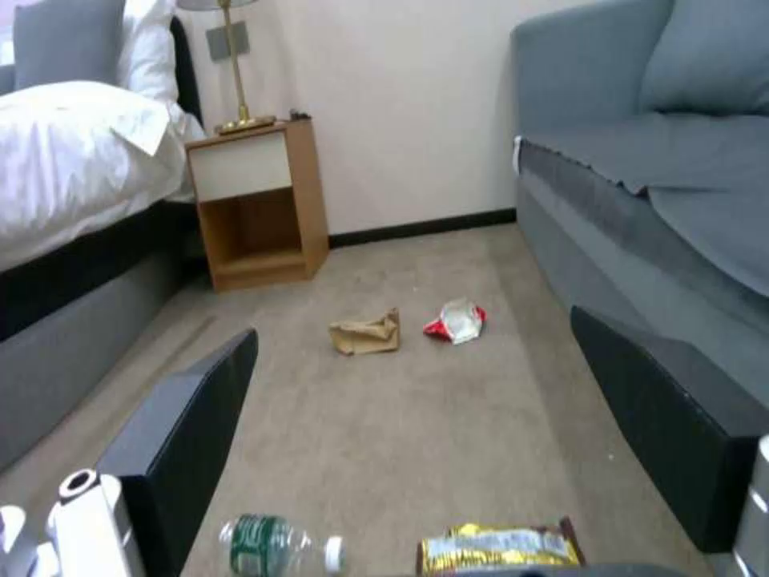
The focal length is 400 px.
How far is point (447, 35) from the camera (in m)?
1.525
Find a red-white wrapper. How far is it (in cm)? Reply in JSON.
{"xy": [460, 321], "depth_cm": 98.1}
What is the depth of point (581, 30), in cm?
131.7
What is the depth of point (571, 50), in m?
1.333
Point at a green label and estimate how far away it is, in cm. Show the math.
Pixel: (252, 535)
Edges: (232, 541), (269, 548)
Apparent size = sqrt((269 - 232)^2 + (548 - 541)^2) = 38 px
True size: about 5.1 cm
Distance = focal length * true size / apparent size = 400 * 5.1 / 38 = 53.7 cm
